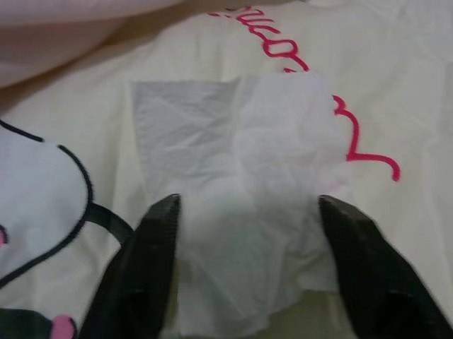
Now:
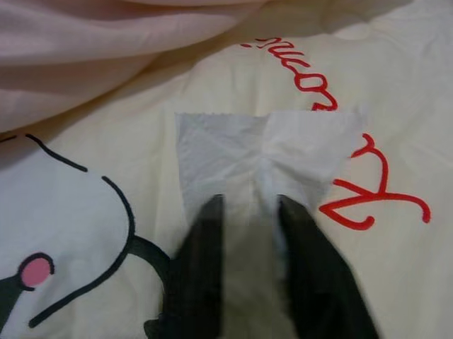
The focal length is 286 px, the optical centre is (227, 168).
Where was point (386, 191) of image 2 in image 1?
[357, 151]
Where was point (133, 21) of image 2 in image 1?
out of view
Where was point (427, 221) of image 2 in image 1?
[397, 179]
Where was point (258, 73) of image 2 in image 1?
[225, 40]
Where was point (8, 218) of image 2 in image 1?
out of view
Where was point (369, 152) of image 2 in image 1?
[340, 114]
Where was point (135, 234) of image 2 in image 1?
[93, 201]
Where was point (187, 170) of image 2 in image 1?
[147, 137]
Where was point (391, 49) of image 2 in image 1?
[365, 14]
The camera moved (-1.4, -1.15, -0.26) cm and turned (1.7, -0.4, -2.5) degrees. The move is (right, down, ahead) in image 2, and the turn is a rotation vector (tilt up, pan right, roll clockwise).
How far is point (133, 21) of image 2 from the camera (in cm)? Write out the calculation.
Same point in image 1: out of view, so can't triangulate
Depth by eye ~ 12.8 cm
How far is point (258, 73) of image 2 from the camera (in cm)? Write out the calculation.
Same point in image 1: (225, 40)
Lens distortion: small
With the camera's turn undone = (225, 40) rotated by (-1.7, 0.4, 2.5) degrees = (232, 50)
Disparity in x = 232 - 258 = -26 px
Pixels from centre = 232 - 227 = 5 px
Depth = (focal length * move right - pixels from centre * move ahead) / disparity = (286 * (-1.4) - 5 * (-0.26)) / (-26) = (-400.4 - (-1.3)) / (-26) = -399.1 / (-26) = 15.4 cm
